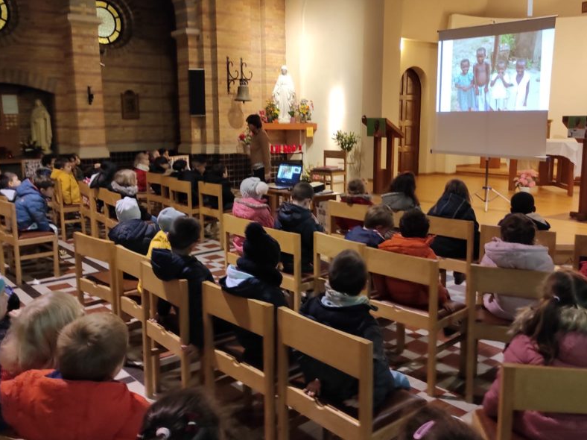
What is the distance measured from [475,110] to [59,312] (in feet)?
23.7

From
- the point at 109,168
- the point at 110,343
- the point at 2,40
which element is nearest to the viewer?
the point at 110,343

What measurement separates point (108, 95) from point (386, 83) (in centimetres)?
544

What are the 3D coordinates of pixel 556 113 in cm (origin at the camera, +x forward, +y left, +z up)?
(1169, -563, 227)

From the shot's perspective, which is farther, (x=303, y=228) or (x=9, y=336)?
(x=303, y=228)

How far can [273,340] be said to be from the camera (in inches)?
84.7

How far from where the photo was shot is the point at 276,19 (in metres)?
11.1

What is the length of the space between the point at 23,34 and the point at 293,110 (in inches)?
199

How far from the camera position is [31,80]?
966 cm

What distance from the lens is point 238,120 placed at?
1069cm

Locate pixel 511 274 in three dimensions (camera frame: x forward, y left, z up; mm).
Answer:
(2681, -1064, -263)

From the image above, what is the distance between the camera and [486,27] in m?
7.48

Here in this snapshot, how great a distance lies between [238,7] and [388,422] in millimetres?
9768

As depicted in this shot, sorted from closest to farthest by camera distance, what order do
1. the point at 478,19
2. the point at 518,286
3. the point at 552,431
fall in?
the point at 552,431 → the point at 518,286 → the point at 478,19

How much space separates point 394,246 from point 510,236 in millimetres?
633

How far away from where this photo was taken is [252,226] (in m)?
2.53

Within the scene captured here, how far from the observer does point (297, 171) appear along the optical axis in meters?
6.66

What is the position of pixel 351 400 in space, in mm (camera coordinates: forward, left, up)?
(2109, -224, -693)

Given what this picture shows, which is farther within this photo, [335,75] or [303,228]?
[335,75]

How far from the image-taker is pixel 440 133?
27.4 feet

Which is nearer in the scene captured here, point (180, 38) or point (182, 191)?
point (182, 191)

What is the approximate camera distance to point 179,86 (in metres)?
10.6

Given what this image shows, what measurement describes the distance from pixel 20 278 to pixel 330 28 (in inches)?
296
